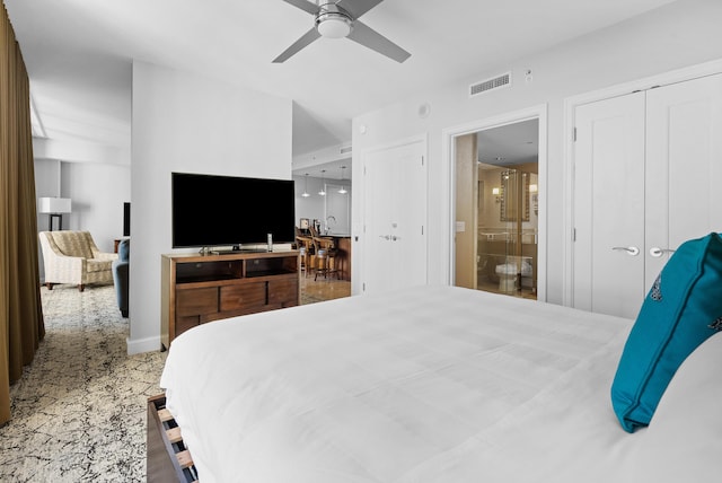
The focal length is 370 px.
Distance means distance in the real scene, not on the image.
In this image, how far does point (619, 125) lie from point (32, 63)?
5.20 m

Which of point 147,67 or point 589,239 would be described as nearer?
point 589,239

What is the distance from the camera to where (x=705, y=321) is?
71 cm

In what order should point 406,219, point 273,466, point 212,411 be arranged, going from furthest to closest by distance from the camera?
point 406,219, point 212,411, point 273,466

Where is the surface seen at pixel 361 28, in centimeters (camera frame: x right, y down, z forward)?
(0, -135, 235)

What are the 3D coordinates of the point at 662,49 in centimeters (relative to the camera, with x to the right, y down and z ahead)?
(206, -131, 252)

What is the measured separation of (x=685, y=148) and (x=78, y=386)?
450 centimetres

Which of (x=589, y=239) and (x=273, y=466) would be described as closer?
(x=273, y=466)

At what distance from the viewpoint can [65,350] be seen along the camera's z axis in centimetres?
335

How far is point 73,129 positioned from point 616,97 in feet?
24.3

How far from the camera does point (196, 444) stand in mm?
1022

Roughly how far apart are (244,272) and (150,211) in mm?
1041

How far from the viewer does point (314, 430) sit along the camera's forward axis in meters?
0.78

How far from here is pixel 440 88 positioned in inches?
157

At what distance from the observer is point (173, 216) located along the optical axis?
3.38 metres

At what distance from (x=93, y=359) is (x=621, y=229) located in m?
4.40

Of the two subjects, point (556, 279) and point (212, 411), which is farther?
point (556, 279)

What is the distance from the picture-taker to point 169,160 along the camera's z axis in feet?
11.8

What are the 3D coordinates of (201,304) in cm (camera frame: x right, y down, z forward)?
(-146, 57, 337)

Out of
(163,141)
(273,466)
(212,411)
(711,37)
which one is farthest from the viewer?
(163,141)

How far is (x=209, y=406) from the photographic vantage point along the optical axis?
39.0 inches

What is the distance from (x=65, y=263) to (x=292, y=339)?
6.48 metres

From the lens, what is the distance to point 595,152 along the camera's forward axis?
9.36 ft
